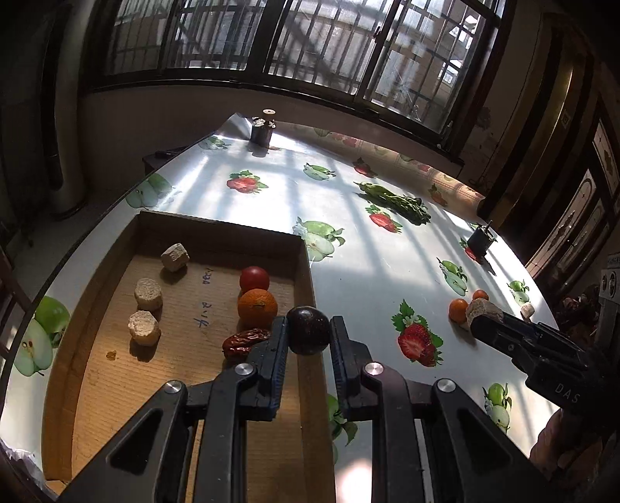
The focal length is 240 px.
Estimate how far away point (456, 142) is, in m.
1.131
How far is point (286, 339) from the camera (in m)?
0.104
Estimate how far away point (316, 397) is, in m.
0.157
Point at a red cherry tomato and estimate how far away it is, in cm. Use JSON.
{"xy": [255, 276], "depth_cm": 22.1}
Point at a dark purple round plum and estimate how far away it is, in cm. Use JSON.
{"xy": [309, 325], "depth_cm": 11.3}
